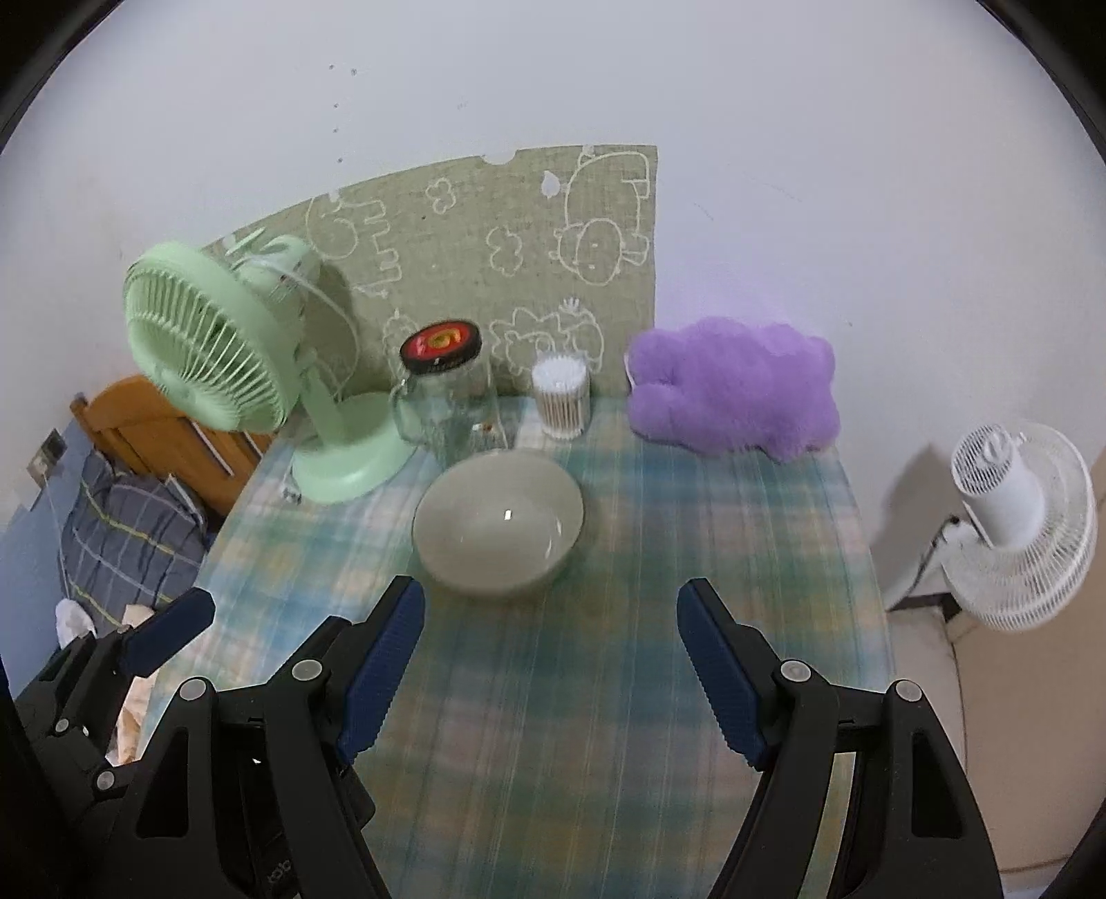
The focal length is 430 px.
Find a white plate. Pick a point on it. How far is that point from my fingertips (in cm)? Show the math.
Where the fingertips would meet: pixel (552, 590), depth ~ 12.9 cm
White plate: pixel (497, 525), depth ~ 34.8 cm
Ahead = object depth - fingertip depth = 34.8 - 12.9 = 21.9 cm
Right of the fingertips ~ -4.4 cm
Down from the fingertips ~ 0.7 cm
Straight-line distance = sqrt(ahead**2 + right**2 + down**2) = sqrt(21.9**2 + (-4.4)**2 + 0.7**2) = 22.3 cm
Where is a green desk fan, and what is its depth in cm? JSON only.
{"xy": [216, 335], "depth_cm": 22.0}
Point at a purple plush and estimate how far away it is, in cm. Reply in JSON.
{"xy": [719, 385], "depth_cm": 36.5}
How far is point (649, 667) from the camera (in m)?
0.282
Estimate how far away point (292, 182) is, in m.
0.316
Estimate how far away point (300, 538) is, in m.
0.392
